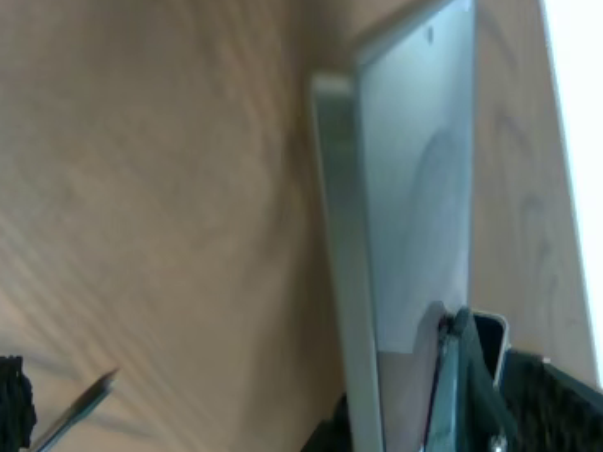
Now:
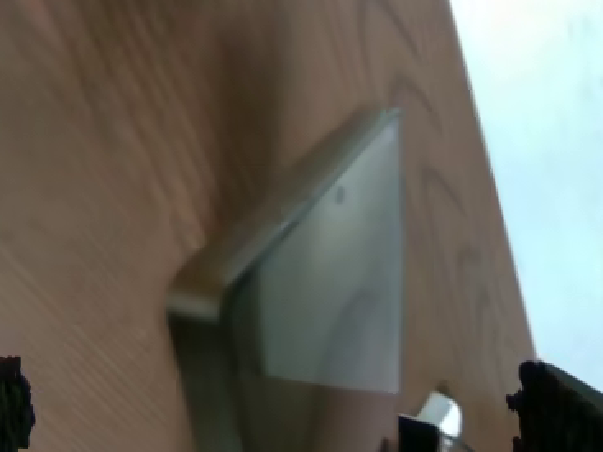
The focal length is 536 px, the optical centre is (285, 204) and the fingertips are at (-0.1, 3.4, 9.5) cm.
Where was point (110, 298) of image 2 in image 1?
[205, 208]
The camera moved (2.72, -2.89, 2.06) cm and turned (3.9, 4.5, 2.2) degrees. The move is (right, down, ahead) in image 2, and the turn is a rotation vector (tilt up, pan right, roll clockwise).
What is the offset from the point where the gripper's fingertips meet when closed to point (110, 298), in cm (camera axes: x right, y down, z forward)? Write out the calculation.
Same point in image 1: (205, 208)
Lens distortion: small
With the camera's turn undone = (205, 208) rotated by (-3.9, -4.5, -2.2) degrees = (162, 249)
Parallax in x = 162 - 110 = 52 px
Pixels from centre = 162 - 285 = -123 px
Depth = (focal length · move right - pixels from centre · move ahead) / parallax = (536 · 2.72 - (-123) · 2.06) / 52 = (1457.92 - (-253.38)) / 52 = 1711.3 / 52 = 32.9 cm
Right of the camera = (x - centre x) · depth / focal length = (110 - 285) · 32.9 / 536 = -10.7 cm
Down from the camera = (y - centre y) · depth / focal length = (298 - 204) · 32.9 / 536 = 5.8 cm
From the fingertips = (right, down, depth) - fingertips = (-10.7, 5.8, 32.9) - (-0.1, 3.4, 9.5) = (-10.6, 2.4, 23.4) cm
Between the fingers? no
